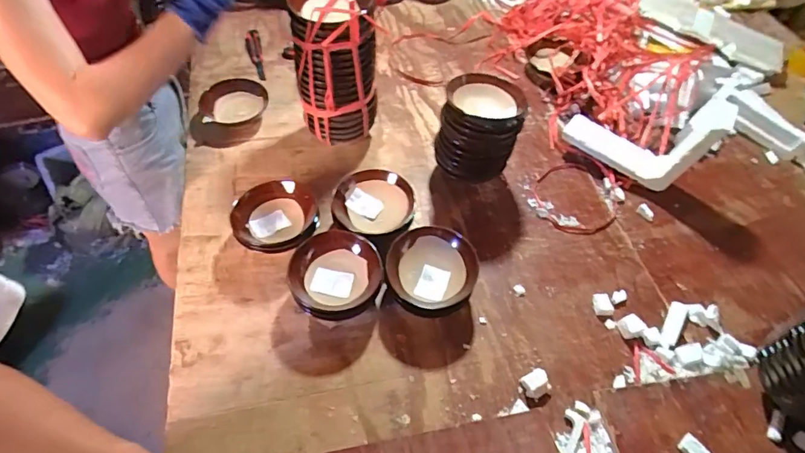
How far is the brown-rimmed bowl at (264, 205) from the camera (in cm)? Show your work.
Edge pixels: (229, 214), (319, 214)
True size ≈ 17.6 cm
Apparent size = 319 − 229 = 90 px
Focal length ≈ 470 px
Distance from the camera = focal length × true size / apparent size = 470 × 17.6 / 90 = 91.9 cm
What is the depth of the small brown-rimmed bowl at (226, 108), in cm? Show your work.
Edge pixels: (191, 119), (262, 118)
True size ≈ 17.0 cm
Apparent size = √((262 − 191)² + (119 − 118)²) = 71 px
Distance from the camera = focal length × true size / apparent size = 470 × 17.0 / 71 = 112.5 cm
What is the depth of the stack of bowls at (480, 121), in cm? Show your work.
Edge pixels: (489, 74), (465, 181)
True size ≈ 22.9 cm
Apparent size = √((489 − 465)² + (181 − 74)²) = 110 px
Distance from the camera = focal length × true size / apparent size = 470 × 22.9 / 110 = 97.8 cm
